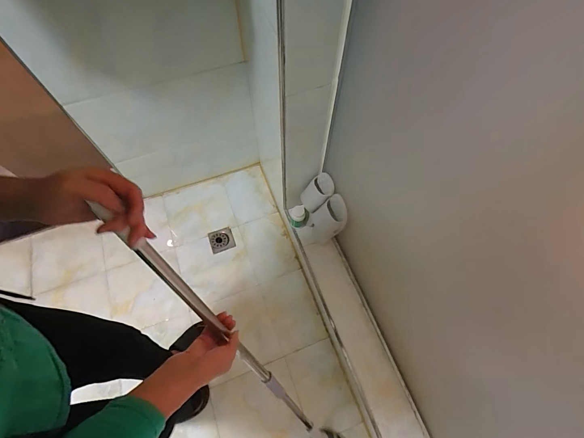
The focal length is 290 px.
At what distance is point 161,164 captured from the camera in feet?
4.227

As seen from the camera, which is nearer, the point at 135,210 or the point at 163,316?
the point at 135,210

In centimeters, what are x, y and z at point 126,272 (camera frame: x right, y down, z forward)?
(-68.5, 22.4, 122.0)

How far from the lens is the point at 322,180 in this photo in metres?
1.054

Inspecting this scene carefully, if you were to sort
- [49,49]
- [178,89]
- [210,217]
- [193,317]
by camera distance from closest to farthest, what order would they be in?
[49,49] → [178,89] → [193,317] → [210,217]

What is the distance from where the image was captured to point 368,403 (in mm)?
947

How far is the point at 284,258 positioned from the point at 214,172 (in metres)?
0.514

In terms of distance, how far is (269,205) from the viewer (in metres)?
1.411

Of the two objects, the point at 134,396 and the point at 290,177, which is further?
the point at 290,177

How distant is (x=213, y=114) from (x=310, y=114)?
44.0 cm

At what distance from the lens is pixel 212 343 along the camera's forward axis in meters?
0.540

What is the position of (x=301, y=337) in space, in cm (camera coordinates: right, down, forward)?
(3.6, 47.0, 116.9)

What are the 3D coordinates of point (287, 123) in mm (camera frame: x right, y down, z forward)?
(-14, -308, 952)

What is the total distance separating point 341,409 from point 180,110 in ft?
4.068

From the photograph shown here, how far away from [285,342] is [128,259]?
725 millimetres

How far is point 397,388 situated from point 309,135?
869 mm

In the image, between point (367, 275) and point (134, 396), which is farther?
point (367, 275)

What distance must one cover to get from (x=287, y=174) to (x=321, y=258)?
0.364 m

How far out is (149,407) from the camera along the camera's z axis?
0.378 meters

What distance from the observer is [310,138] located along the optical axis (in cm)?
97.1

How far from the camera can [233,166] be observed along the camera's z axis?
1377mm

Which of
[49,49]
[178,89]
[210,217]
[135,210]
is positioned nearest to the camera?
[135,210]

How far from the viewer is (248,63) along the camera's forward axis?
37.05 inches
